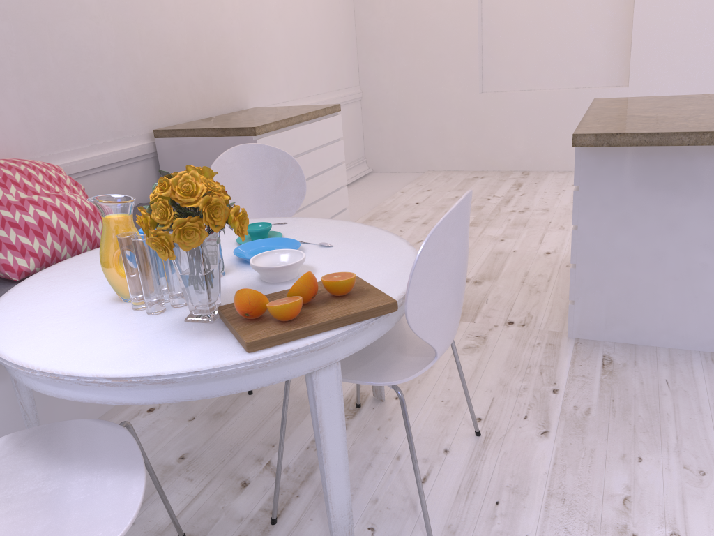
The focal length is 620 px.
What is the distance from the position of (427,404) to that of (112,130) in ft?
7.09

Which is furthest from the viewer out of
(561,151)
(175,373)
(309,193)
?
(561,151)

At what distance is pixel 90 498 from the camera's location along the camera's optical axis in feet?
3.76

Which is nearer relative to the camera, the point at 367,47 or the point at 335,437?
the point at 335,437

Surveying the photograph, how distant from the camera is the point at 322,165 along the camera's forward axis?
12.5ft

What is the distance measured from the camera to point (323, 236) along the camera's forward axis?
195 centimetres

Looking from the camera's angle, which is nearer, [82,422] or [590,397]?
[82,422]

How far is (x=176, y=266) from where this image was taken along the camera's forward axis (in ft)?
4.43

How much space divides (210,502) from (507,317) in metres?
1.54

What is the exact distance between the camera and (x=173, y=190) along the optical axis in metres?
1.26

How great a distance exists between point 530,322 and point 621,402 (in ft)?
2.19

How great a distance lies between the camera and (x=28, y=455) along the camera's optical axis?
1.29 meters

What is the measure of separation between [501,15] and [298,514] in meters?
4.89

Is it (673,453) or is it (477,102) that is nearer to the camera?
(673,453)

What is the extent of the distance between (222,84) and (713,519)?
3.50 meters

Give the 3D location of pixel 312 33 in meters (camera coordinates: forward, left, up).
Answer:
(5.02, 0.37, 1.91)

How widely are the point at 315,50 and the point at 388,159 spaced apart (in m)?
1.40

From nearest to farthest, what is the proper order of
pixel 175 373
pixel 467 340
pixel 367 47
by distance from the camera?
pixel 175 373
pixel 467 340
pixel 367 47

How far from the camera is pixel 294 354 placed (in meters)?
1.23

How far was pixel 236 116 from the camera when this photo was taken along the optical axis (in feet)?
12.2

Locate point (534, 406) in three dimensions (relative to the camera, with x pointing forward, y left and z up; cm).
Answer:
(208, -60, -47)

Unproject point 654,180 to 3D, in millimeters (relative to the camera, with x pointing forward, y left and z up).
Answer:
(2204, -1060, 312)

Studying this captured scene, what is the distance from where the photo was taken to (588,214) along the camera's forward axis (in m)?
2.33
